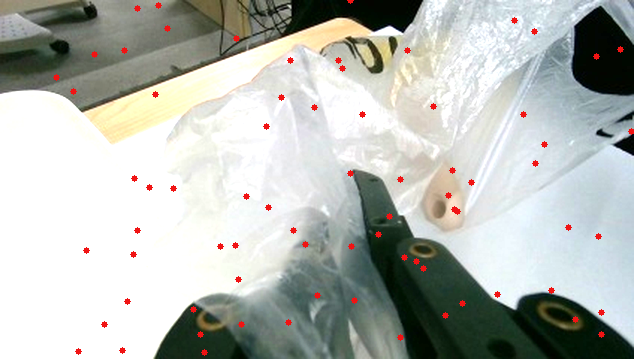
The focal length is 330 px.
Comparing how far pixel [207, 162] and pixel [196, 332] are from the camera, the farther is pixel [207, 162].
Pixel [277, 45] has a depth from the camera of twenty-one inches.
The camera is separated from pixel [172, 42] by sixty-one inches.
